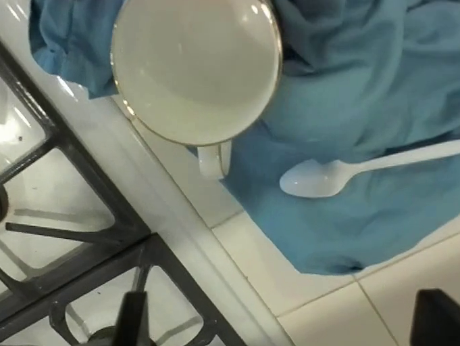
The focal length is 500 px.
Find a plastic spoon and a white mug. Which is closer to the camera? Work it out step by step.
Plastic spoon: pixel (363, 166), depth ≈ 36.2 cm
White mug: pixel (198, 68), depth ≈ 26.7 cm
Depths: 26.7 < 36.2
Closer: white mug
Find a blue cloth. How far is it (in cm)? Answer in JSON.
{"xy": [404, 101], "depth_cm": 34.7}
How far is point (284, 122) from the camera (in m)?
0.321
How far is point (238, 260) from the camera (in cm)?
44.5
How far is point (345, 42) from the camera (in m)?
0.300
